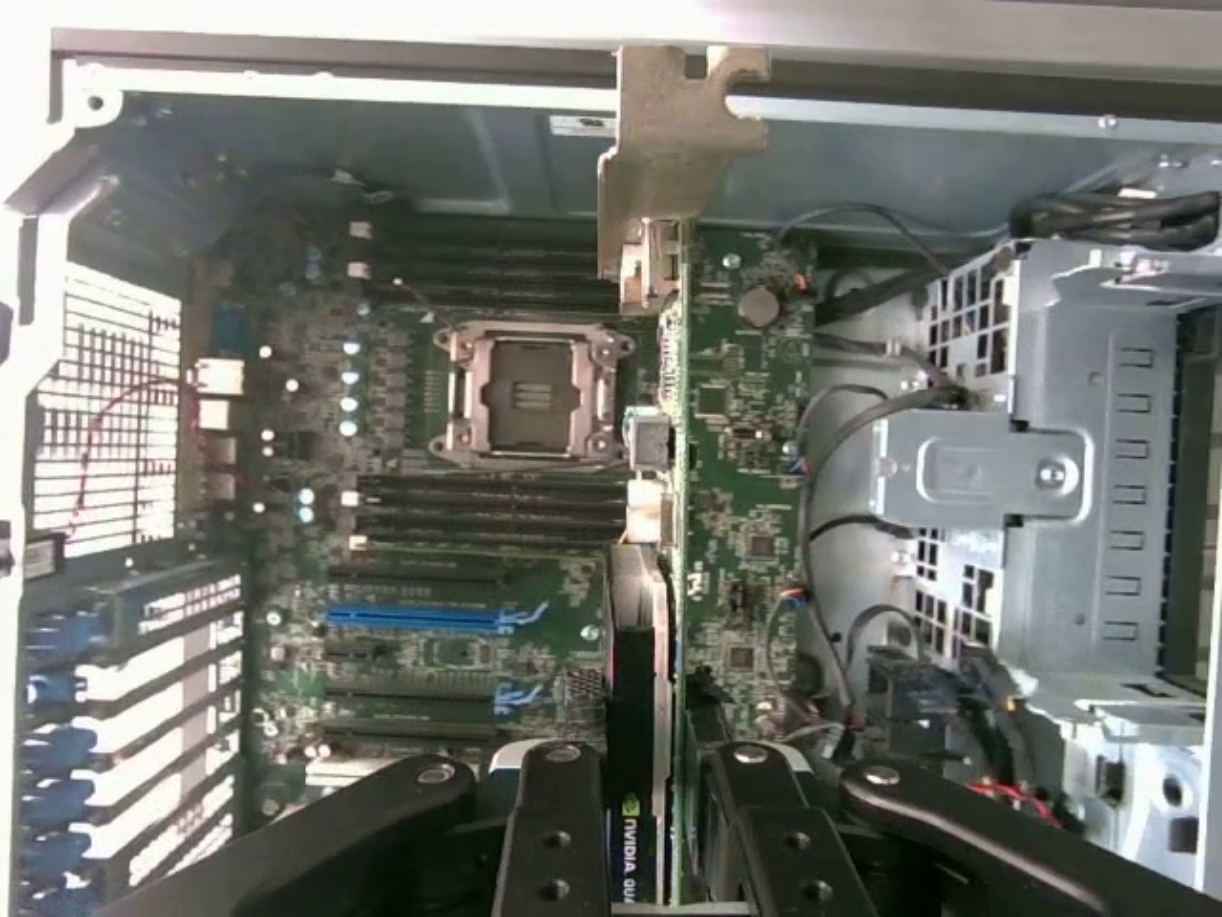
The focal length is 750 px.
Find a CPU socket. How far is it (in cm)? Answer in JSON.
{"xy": [531, 383], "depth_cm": 38.6}
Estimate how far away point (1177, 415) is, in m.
0.311
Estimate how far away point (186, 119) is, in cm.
27.5
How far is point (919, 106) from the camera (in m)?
0.239
